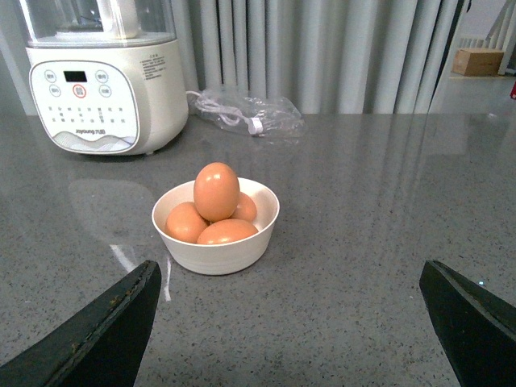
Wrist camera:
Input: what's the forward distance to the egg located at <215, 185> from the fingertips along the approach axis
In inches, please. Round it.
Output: 7 inches.
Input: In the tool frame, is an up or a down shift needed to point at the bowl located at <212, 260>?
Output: Down.
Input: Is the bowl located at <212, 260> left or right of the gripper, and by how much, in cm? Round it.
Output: Left: 5 centimeters.
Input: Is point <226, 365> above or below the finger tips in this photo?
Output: Below.
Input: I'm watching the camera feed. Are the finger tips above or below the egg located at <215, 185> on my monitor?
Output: Below.
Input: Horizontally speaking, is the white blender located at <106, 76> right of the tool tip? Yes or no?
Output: No.
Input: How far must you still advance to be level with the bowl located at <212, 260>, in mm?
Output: 129 millimeters.
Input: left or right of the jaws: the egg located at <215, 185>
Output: Left.
